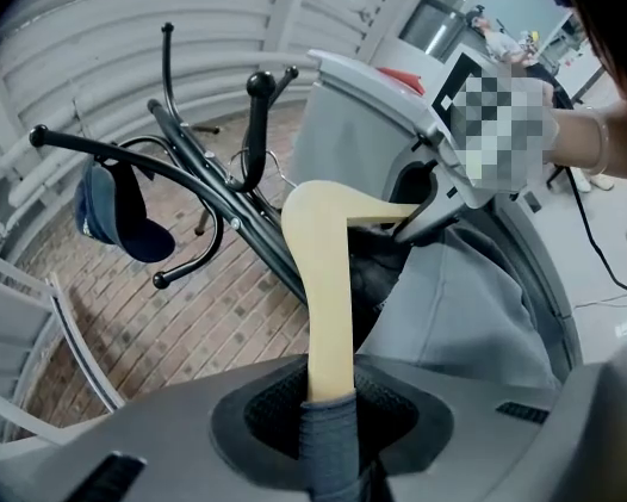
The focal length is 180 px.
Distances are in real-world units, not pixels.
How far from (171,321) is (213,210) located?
1.797 feet

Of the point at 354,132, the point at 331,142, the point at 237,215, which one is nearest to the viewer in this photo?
the point at 237,215

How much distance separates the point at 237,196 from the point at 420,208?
0.188 m

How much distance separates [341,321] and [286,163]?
1.100 m

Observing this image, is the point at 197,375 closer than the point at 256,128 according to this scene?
No

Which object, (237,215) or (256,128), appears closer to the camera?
(256,128)

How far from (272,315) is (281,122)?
1.427 meters

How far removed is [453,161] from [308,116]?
34.8cm

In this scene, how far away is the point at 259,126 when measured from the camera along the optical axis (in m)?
0.126

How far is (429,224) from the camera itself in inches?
6.17

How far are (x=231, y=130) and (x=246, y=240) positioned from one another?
1289 millimetres

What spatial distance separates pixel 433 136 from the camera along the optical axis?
11.9cm

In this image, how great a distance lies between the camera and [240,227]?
17.4 cm

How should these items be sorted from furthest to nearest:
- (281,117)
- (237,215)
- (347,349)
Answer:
(281,117) → (237,215) → (347,349)

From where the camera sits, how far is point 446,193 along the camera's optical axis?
0.137 metres

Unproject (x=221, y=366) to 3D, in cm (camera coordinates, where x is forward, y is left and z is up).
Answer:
(47.2, 30.0, -36.0)

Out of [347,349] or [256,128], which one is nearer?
[347,349]

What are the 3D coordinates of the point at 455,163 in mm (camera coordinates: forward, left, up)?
(116, -114, 74)

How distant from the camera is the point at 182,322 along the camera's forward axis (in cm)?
49.9

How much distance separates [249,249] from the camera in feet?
2.296

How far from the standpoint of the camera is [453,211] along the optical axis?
0.437 feet

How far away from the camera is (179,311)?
51.1 centimetres

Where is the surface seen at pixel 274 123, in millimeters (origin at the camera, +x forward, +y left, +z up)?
(1238, 304, 983)
